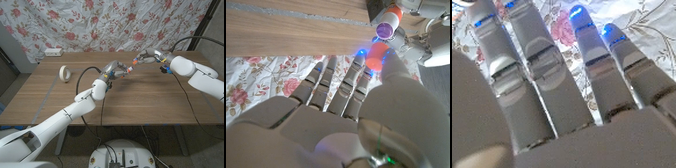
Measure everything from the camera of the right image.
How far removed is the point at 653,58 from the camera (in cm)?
50.6

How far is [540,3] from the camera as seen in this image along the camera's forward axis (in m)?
0.61

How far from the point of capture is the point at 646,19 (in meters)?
0.52

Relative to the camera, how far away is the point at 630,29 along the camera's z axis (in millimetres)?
534

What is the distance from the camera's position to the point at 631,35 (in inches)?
20.97

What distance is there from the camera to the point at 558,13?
1.952 ft

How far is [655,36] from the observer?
508mm
